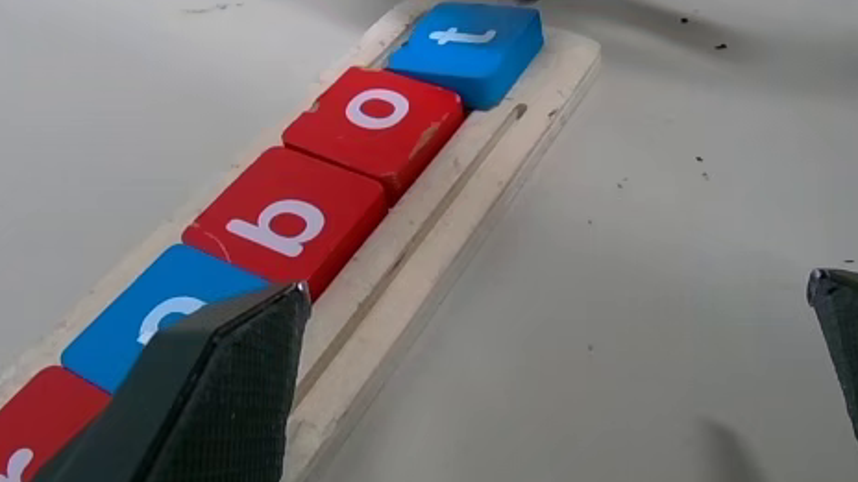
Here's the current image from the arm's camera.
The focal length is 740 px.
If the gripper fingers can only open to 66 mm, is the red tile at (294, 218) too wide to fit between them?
No
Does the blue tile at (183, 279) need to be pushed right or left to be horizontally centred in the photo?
Right
